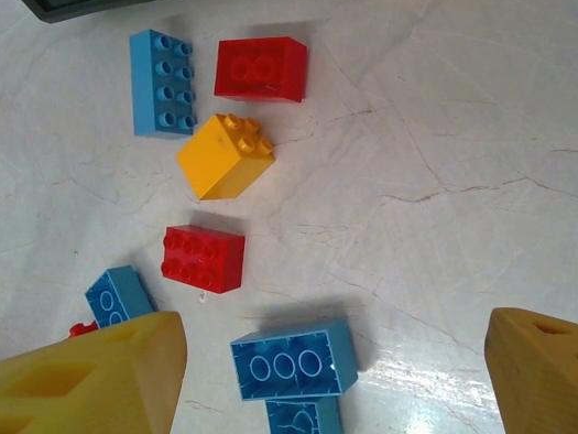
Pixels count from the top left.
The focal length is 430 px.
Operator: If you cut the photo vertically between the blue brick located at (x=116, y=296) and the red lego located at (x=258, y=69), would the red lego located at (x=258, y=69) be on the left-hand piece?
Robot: no
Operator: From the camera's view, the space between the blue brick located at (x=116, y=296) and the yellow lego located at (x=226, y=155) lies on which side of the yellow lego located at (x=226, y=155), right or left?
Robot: left
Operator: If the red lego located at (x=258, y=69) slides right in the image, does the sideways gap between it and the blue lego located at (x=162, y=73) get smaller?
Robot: no
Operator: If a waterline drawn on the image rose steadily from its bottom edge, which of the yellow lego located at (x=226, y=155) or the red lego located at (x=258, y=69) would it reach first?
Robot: the yellow lego
